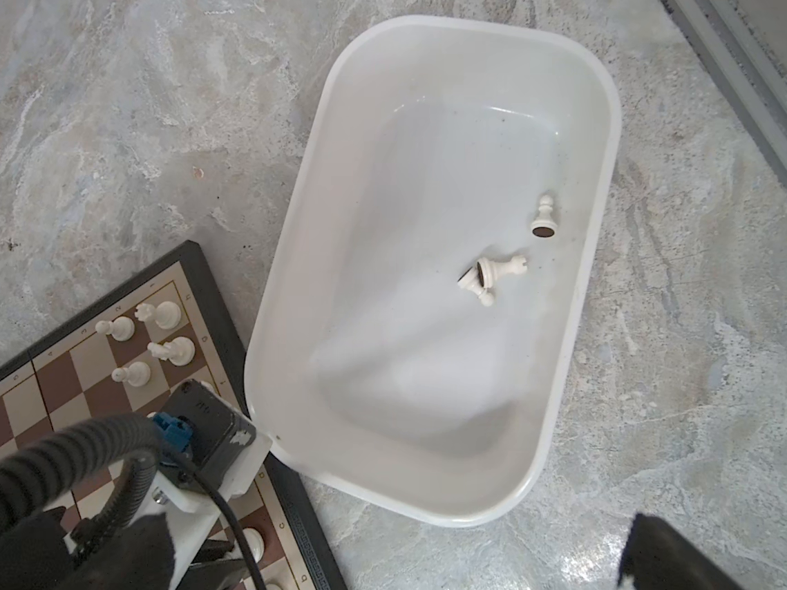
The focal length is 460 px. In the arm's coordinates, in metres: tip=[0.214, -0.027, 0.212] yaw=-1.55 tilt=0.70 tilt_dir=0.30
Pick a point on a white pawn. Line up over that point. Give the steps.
White pawn: pixel (117, 327)
Where the gripper would land: (463, 432)
Gap right in the image ≈ -0.239 m
Gap up in the image ≈ 0.065 m
Image right, in the arm's axes = (cos(yaw), sin(yaw)) = (cos(-1.55), sin(-1.55)) = (0.021, -1.000)
Image up, in the arm's axes = (-sin(yaw), cos(yaw)) = (1.000, 0.021)
Move = gap right × image right + gap up × image up = -0.239 × (0.021, -1.000) + 0.065 × (1.000, 0.021) = (0.060, 0.240) m
New position = tip + move = (0.214, -0.027) + (0.060, 0.240) = (0.274, 0.213) m
Distance to move = √(0.060² + 0.240²) = 0.247 m
Lined up before the move (within 0.02 m)? 0.247 ≥ 0.02, so no
